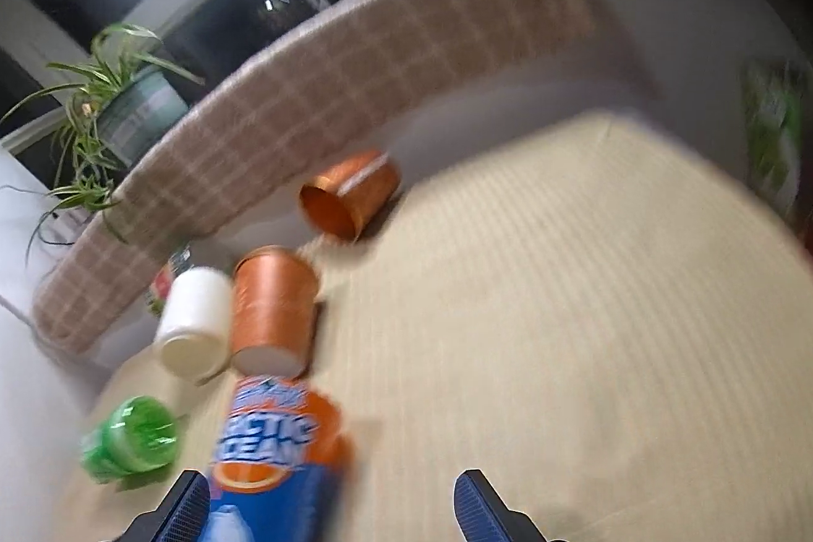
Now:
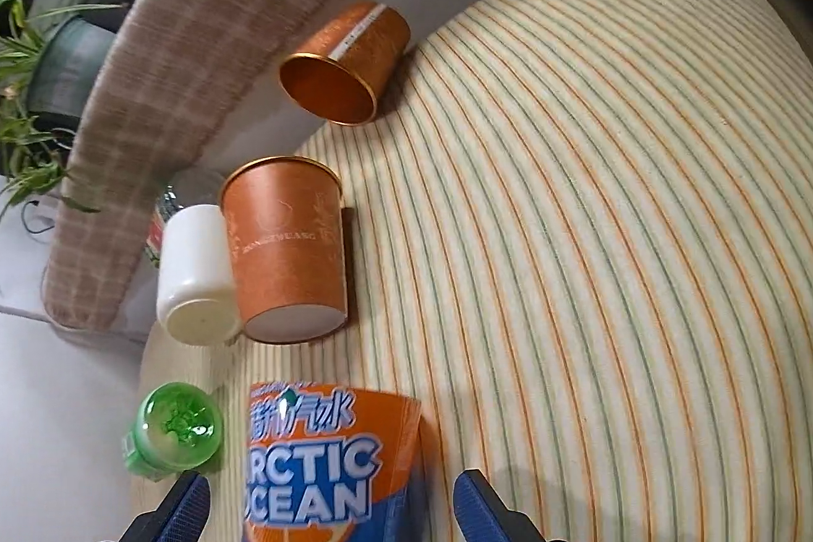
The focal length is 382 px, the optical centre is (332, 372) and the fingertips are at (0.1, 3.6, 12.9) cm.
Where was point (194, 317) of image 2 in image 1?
[183, 351]
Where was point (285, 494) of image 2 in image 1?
[252, 441]
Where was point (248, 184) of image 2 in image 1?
[260, 263]
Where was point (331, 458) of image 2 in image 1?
[287, 423]
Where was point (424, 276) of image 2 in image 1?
[361, 352]
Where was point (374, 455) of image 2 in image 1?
[313, 429]
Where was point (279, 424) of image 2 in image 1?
[258, 399]
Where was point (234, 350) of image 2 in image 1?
[203, 388]
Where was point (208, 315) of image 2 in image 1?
[193, 354]
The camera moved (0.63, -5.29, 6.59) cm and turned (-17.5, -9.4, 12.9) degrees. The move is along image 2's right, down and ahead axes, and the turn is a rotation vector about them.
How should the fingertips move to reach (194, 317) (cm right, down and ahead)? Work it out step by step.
Match in image 1: (183, 351)
Lens distortion: too large to triangulate
Depth ≈ 25.1 cm
Right of the camera ≈ -9.6 cm
Down from the camera ≈ -3.9 cm
From the fingertips = (right, down, depth) - fingertips = (-9.6, -3.9, 25.1) - (0.1, 3.6, 12.9) = (-9.7, -7.5, 12.2) cm
Is that point where the fingertips would close? no
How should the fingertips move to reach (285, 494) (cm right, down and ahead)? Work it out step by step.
Match in image 1: (252, 441)
Lens distortion: small
With the camera's turn undone = (252, 441) rotated by (17.5, 9.4, -12.9) degrees = (320, 333)
Shift in y = 333 - 494 = -161 px
Pixels from centre = 333 - 372 = -39 px
Depth = (focal length * move down - pixels from centre * move ahead) / shift = (382 * (-5.29) - (-39) * 6.59) / (-161) = (-2020.78 - (-257.01)) / (-161) = -1763.77 / (-161) = 11.0 cm
Right of the camera = (x - centre x) * depth / focal length = (285 - 332) * 11.0 / 382 = -1.4 cm
Down from the camera = (y - centre y) * depth / focal length = (494 - 372) * 11.0 / 382 = 3.5 cm
From the fingertips = (right, down, depth) - fingertips = (-1.4, 3.5, 11.0) - (0.1, 3.6, 12.9) = (-1.5, -0.1, -1.9) cm
Is that point where the fingertips would close? yes
